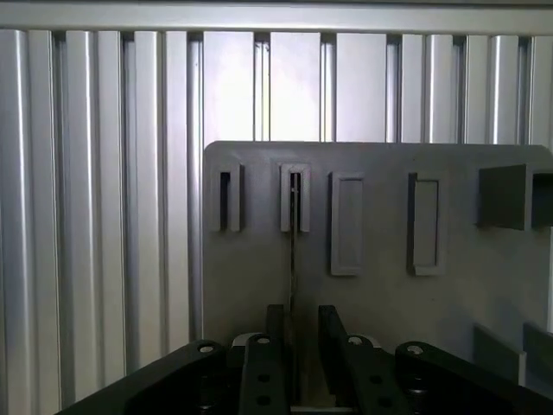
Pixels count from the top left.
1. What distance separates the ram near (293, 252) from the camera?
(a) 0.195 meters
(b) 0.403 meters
a
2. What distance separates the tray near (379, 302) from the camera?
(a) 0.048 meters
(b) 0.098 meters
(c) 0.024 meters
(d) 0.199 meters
d
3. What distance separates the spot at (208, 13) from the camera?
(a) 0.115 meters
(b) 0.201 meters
b
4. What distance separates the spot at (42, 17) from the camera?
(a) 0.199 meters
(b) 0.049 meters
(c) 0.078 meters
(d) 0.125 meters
a
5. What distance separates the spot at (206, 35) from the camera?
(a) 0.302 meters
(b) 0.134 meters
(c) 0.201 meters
c
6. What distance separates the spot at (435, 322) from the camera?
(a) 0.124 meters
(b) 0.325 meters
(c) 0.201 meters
c
